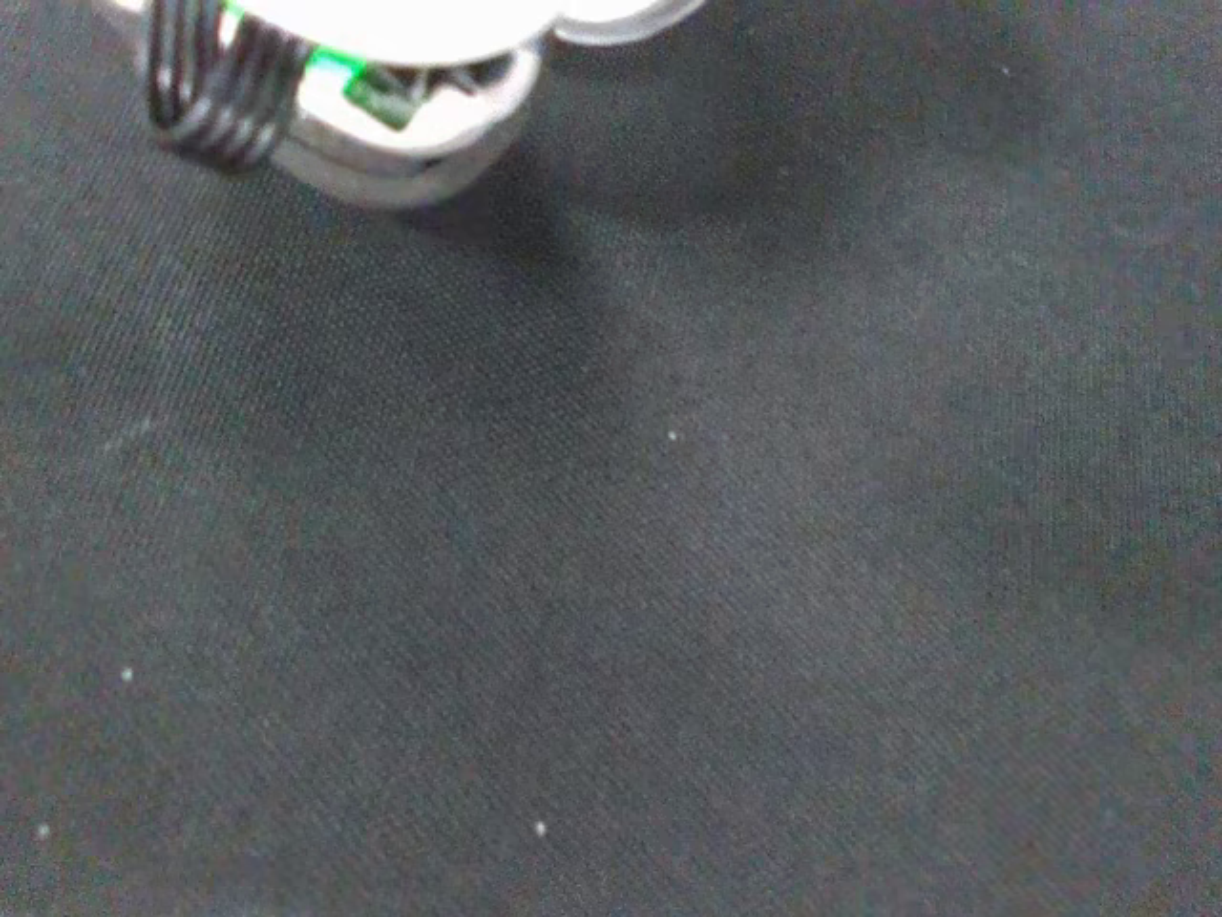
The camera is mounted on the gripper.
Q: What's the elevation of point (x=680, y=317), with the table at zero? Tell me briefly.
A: Its height is 0.000m.
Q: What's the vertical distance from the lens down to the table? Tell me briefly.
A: It's 0.103m up.
